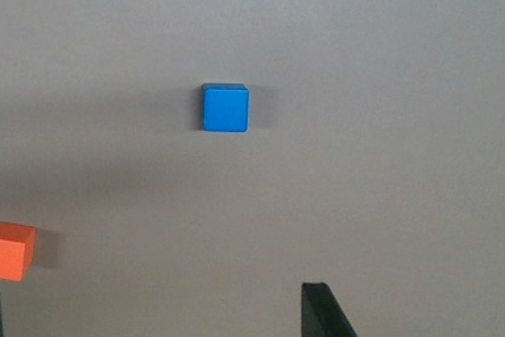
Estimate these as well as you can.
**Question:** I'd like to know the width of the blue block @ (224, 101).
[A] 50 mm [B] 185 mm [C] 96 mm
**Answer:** [A]

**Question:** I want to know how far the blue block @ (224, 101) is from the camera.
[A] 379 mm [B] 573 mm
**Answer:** [B]

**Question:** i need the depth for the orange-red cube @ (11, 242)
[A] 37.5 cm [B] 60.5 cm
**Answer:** [B]

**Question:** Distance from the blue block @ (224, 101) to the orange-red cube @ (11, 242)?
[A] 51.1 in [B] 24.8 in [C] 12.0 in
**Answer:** [C]

